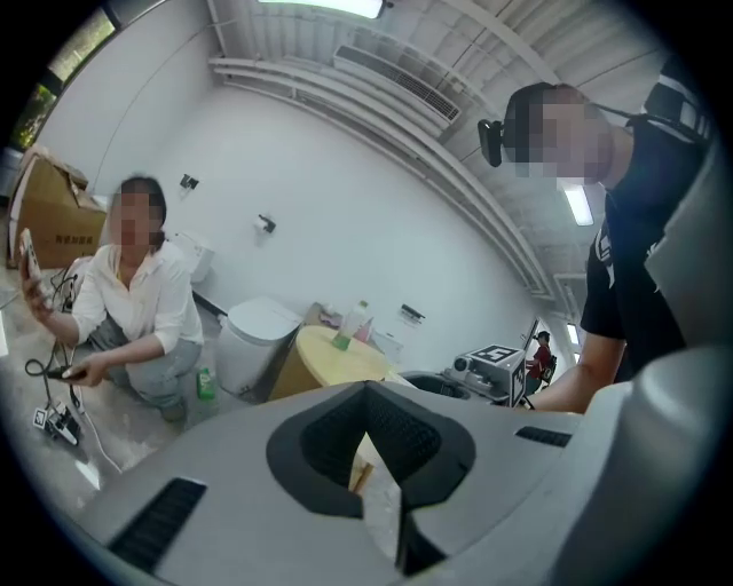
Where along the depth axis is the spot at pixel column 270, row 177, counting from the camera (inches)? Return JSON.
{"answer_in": 55}
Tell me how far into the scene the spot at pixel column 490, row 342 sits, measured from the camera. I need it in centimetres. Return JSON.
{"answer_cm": 230}
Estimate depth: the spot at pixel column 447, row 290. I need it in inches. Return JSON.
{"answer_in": 78}
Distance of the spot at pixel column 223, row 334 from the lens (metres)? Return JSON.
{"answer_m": 0.75}
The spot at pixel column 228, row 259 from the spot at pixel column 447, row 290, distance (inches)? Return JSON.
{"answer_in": 94}
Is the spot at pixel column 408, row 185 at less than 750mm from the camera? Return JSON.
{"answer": false}
